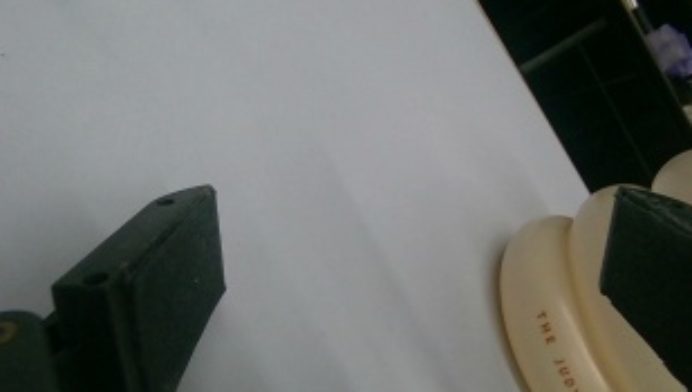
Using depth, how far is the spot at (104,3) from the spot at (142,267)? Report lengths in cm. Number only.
9.1

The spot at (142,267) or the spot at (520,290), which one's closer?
spot at (142,267)

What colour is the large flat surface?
White or light grey

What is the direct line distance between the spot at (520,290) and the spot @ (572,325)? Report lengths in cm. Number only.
2.3

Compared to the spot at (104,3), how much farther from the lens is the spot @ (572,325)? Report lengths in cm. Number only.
3.8

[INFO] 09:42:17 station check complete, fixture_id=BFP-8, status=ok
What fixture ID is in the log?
The fixture ID in the log is BFP-8.

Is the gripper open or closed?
Open

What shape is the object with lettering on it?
It has smooth, rounded, bulging lobes set side by side.

